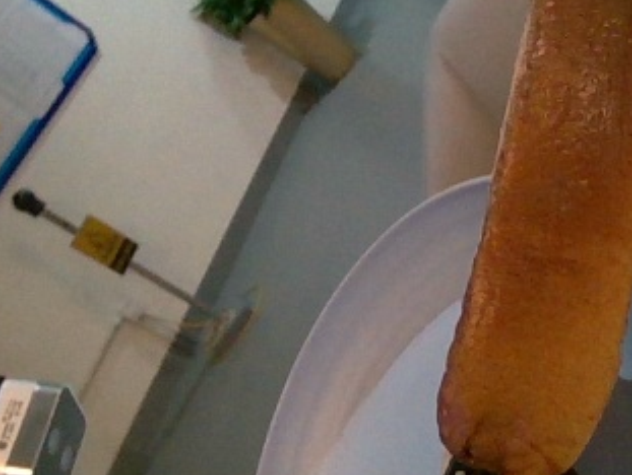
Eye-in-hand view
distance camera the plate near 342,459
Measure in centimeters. 28.8 cm
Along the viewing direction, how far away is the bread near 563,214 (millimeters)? 90 mm
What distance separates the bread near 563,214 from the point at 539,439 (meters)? 0.026 m
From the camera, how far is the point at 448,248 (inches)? 10.3 in
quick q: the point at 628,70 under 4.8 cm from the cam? no
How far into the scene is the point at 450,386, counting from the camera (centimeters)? 9.0 cm
